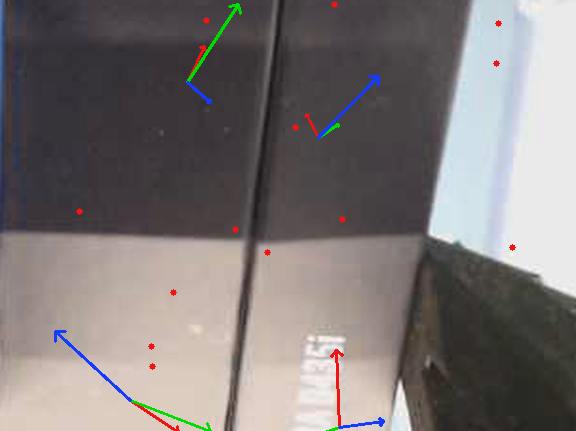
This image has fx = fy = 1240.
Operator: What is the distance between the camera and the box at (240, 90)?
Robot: roughly 135 mm
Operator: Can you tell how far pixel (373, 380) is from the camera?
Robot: roughly 152 mm
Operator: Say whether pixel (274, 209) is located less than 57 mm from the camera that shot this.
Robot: no
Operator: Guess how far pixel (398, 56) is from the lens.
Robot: roughly 136 mm
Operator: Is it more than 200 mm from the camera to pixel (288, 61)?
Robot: no
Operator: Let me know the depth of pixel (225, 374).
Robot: roughly 150 mm
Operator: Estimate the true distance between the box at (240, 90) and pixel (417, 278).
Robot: roughly 32 mm
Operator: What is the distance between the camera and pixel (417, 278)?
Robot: roughly 147 mm
